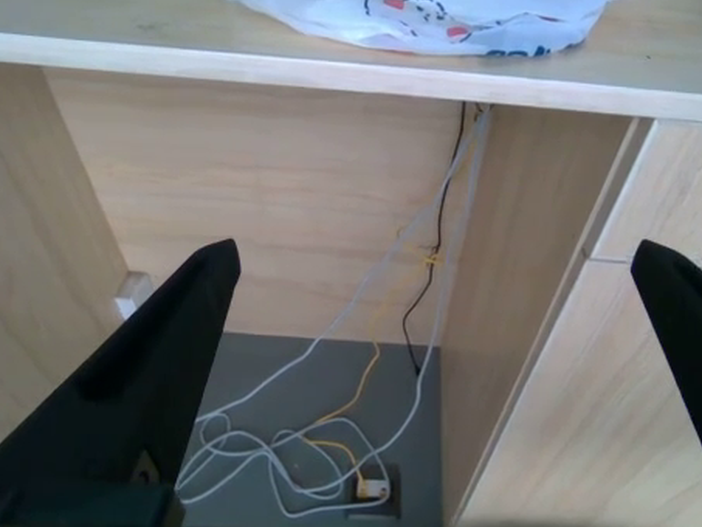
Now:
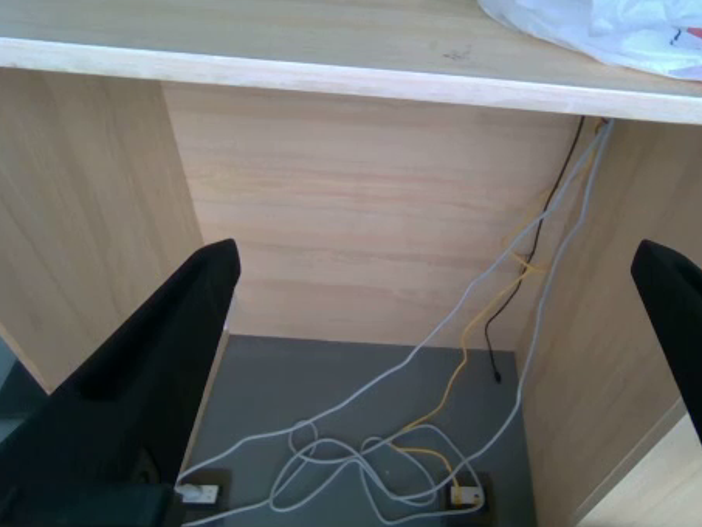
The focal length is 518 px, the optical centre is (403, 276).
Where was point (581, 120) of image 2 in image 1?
[462, 106]
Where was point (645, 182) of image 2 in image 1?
[506, 169]
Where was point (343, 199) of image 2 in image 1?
[242, 190]
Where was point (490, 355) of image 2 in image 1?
[409, 350]
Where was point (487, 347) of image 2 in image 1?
[405, 342]
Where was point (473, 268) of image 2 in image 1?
[382, 261]
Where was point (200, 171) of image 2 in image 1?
[98, 162]
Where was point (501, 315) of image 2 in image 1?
[418, 308]
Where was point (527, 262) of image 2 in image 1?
[433, 254]
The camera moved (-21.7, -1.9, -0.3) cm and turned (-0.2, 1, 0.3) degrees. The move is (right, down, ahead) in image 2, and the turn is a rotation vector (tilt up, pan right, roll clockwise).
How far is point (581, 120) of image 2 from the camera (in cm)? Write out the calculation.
In image 1: (462, 106)
Lens distortion: small
Corrected for the turn = (462, 106) rotated by (0.2, -1, -0.3) degrees = (452, 104)
Disparity in x = 452 - 581 = -129 px
Pixels from centre = 452 - 403 = 49 px
Depth = (focal length · move right - pixels from centre · move ahead) / disparity = (518 · (-21.7) - 49 · (-0.3)) / (-129) = (-11240.6 - (-14.7)) / (-129) = -11225.9 / (-129) = 87.0 cm
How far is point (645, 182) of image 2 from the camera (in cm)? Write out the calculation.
In image 1: (506, 169)
Lens distortion: small
Corrected for the turn = (506, 169) rotated by (0.2, -1, -0.3) degrees = (496, 167)
Disparity in x = 496 - 645 = -149 px
Pixels from centre = 496 - 403 = 93 px
Depth = (focal length · move right - pixels from centre · move ahead) / disparity = (518 · (-21.7) - 93 · (-0.3)) / (-149) = (-11240.6 - (-27.9)) / (-149) = -11212.7 / (-149) = 75.3 cm
